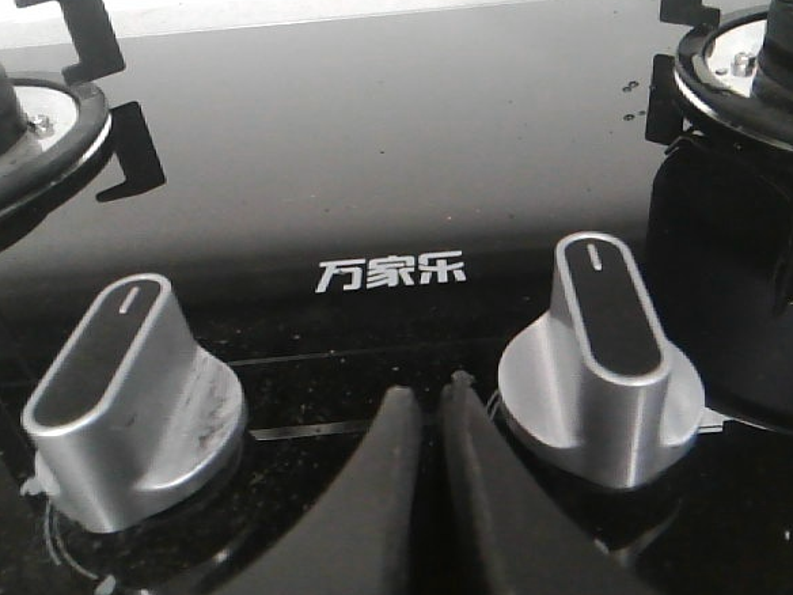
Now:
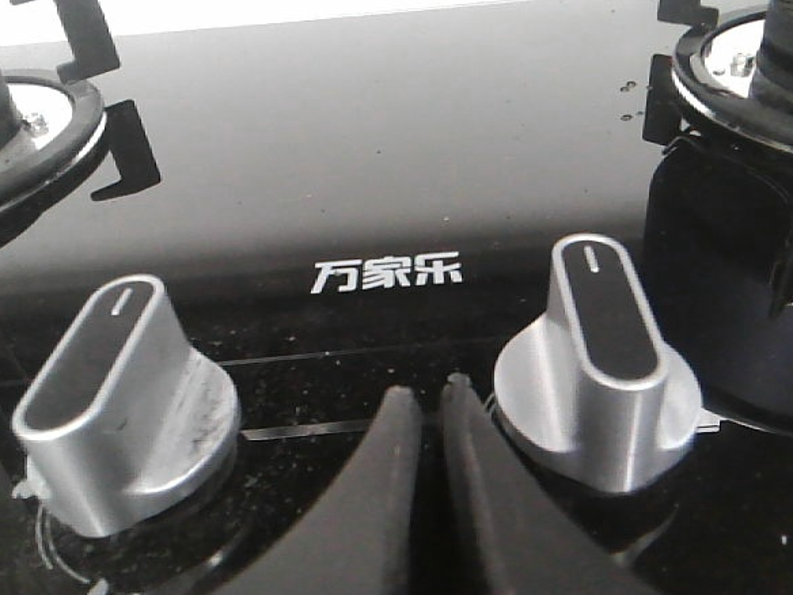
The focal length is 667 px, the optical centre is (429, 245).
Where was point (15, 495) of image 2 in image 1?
[23, 492]
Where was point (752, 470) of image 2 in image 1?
[755, 467]
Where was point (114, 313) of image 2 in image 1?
[122, 311]
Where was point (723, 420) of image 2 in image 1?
[726, 420]
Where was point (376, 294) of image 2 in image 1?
[381, 292]
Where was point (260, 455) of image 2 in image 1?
[265, 453]
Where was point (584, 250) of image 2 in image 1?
[587, 248]
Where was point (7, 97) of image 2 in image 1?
[14, 99]
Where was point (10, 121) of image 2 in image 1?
[16, 123]
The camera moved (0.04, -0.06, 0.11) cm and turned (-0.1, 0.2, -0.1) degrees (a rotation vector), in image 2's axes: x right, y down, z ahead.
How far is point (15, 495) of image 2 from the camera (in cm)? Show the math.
Same point in image 1: (23, 492)
Lens distortion: small
With the camera's turn undone = (23, 492) rotated by (0.1, -0.2, 0.1) degrees = (20, 490)
Disparity in x = 20 - 15 = 5 px, too small to triangulate
Depth by eye ≈ 15.2 cm
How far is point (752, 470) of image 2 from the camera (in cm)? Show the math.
Same point in image 1: (755, 467)
Lens distortion: small
With the camera's turn undone = (755, 467) rotated by (0.1, -0.2, 0.1) degrees = (752, 466)
Disparity in y = 466 - 470 = -4 px, too small to triangulate
Depth by eye ≈ 14.4 cm
